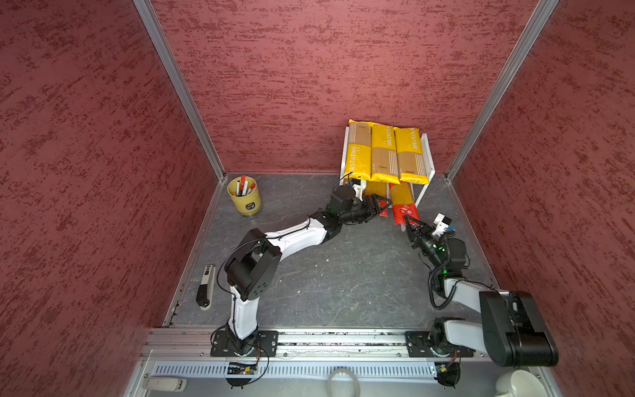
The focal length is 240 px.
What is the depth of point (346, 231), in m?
1.026
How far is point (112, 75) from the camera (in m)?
0.630
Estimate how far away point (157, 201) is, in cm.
80.2
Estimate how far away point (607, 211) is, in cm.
57.2
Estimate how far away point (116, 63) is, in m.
0.641
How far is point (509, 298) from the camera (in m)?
0.488
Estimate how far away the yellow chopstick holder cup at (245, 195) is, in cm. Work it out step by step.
Actual size ≈ 16.7 cm
Edge pixels: (237, 177), (253, 213)
Size in the image = √((253 - 237)² + (213 - 177)²) = 39 px
Distance = focal length · actual size / size in the image = 240 · 16.7 / 39 = 102.8 cm
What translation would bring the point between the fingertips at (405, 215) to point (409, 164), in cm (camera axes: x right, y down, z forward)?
-0.8, -17.2, -6.1
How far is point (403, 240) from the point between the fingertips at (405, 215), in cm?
20.0
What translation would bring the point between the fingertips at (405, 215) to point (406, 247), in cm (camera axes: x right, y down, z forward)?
5.3, 13.9, 13.8
